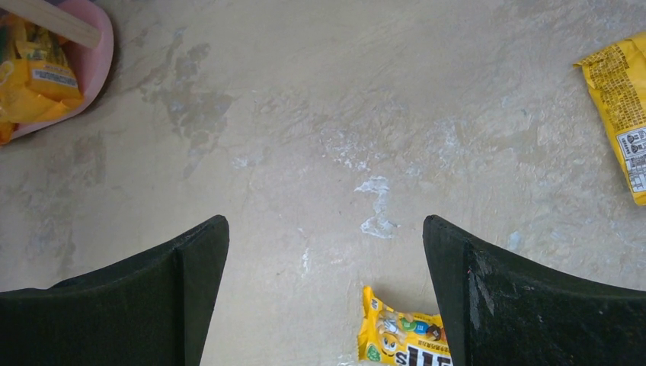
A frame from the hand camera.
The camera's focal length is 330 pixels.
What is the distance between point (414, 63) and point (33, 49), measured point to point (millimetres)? 457 mm
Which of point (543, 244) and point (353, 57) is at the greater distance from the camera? point (353, 57)
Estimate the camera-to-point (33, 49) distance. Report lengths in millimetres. 404 mm
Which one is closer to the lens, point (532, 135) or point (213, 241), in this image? point (213, 241)
